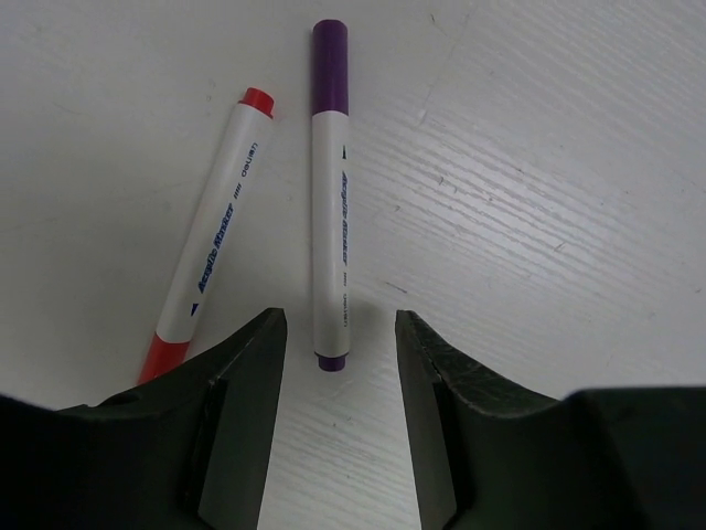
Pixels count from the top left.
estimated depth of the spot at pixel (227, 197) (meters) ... 0.150
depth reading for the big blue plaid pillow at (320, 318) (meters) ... no big blue plaid pillow in view
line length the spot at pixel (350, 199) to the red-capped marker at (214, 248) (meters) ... 0.052
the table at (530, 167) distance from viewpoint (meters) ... 0.165
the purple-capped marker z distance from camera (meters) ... 0.155
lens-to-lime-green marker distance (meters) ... lime-green marker not found
